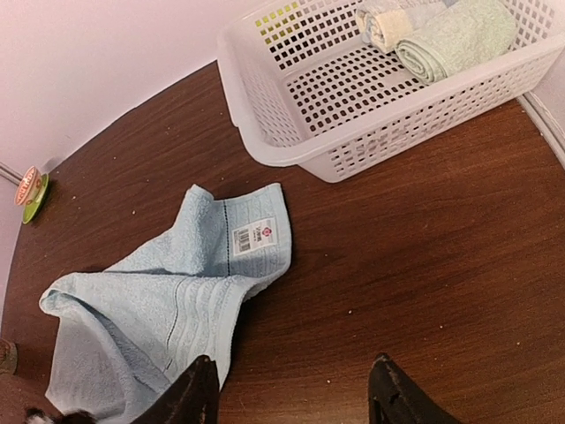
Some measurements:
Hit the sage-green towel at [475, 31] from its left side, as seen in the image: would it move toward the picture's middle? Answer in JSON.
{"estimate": "no"}
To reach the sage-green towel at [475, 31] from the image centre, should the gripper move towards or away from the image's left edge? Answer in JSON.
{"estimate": "away from"}
